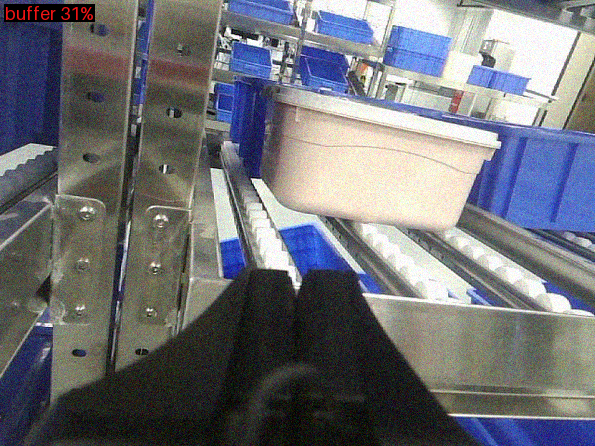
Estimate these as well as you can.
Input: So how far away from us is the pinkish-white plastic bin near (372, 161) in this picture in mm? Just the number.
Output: 587
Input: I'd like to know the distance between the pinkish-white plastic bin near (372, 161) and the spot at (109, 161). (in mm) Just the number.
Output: 332
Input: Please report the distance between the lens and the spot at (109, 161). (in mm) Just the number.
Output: 371
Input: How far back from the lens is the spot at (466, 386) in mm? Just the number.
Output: 377
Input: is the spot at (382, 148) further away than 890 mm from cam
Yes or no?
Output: No
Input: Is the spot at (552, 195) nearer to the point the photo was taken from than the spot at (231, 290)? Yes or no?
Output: No
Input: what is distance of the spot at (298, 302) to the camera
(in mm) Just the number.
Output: 100
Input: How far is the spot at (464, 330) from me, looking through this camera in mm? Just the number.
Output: 365
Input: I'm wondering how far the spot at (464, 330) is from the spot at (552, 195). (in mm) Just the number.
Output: 566
